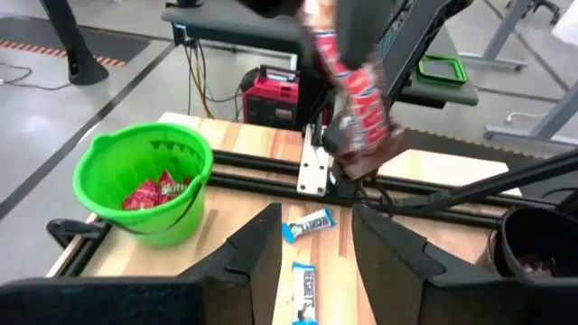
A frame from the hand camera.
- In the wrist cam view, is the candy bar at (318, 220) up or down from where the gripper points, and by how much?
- down 19.4 cm
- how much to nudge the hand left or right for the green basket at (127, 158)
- left 25.7 cm
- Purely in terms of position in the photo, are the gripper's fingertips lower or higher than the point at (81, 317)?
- higher
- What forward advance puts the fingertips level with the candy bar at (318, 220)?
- 32.4 cm
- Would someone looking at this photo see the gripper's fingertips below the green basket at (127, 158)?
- yes
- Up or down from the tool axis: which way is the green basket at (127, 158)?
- down
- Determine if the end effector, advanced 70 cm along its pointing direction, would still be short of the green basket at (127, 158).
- no
